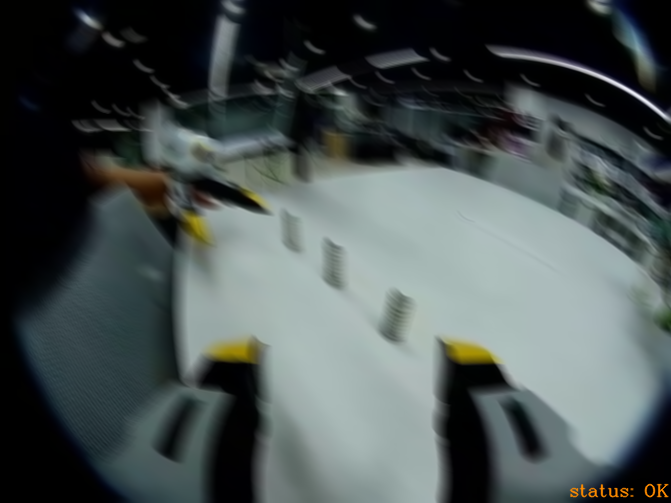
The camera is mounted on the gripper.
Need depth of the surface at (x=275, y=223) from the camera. Roughly 0.44 m.
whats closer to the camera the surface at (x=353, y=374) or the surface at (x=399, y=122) The surface at (x=353, y=374).
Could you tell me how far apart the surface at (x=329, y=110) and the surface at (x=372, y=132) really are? Roughly 1.44 m.
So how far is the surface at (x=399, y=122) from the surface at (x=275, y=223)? Roughly 5.46 m.
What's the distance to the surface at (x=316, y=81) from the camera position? Roughly 4.51 m.
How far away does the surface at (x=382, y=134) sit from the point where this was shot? Roughly 4.67 m.
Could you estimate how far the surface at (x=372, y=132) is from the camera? Roughly 4.63 m.
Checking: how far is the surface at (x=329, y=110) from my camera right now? Roughly 5.01 m.
